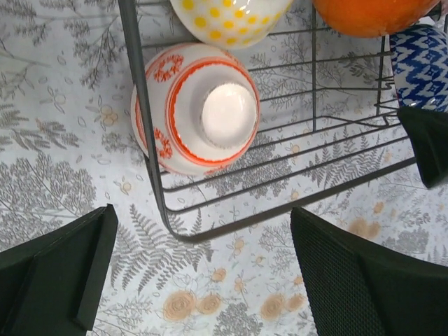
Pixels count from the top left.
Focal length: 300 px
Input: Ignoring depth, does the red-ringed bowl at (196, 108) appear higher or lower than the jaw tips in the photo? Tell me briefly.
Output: The red-ringed bowl at (196, 108) is higher in the photo.
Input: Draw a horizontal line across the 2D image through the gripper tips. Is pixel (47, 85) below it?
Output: No.
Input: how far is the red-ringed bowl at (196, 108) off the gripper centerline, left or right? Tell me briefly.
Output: Around 0.005 meters to the left.
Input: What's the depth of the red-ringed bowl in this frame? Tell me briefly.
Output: Around 0.208 meters.
